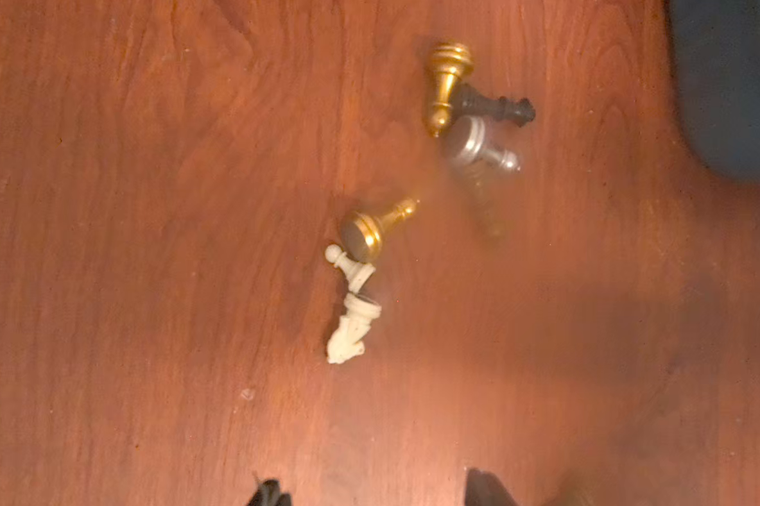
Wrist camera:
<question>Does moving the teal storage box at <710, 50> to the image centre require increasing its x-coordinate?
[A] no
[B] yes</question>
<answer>[A]</answer>
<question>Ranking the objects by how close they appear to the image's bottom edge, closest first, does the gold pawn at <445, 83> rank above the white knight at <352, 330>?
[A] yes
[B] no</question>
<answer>[B]</answer>
